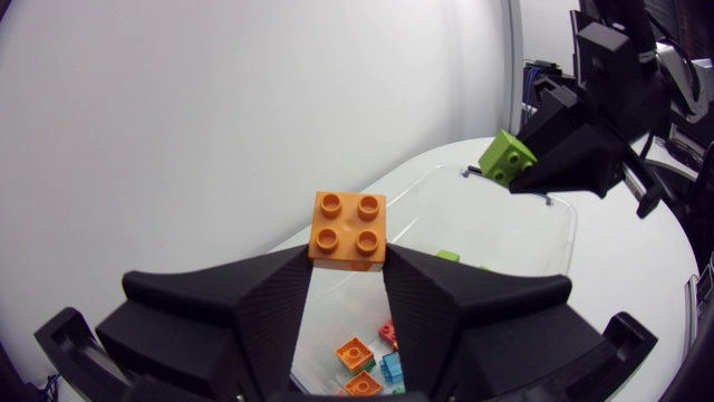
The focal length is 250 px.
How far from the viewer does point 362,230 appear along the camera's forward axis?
0.338ft

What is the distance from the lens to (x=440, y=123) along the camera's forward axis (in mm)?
817

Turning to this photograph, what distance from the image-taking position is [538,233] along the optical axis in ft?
0.73

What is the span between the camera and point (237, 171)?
39.7 centimetres

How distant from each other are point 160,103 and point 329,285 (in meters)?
0.33

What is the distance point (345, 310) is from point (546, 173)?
219 mm

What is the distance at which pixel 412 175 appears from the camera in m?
0.63

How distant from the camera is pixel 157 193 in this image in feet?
1.01

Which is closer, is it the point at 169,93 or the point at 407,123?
the point at 169,93

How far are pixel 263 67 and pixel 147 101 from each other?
0.20m

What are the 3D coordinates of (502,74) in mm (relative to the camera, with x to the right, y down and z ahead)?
(948, -655, 1225)

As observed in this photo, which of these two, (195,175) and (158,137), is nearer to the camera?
(158,137)

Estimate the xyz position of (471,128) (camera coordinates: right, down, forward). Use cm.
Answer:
(56.7, -24.1, 103.4)

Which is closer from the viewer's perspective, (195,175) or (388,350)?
(388,350)

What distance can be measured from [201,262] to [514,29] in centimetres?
106.0

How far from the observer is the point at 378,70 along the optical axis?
1.816 feet

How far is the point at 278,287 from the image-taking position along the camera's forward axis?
0.06 metres

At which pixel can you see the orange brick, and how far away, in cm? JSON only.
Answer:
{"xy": [349, 229], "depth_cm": 10.3}
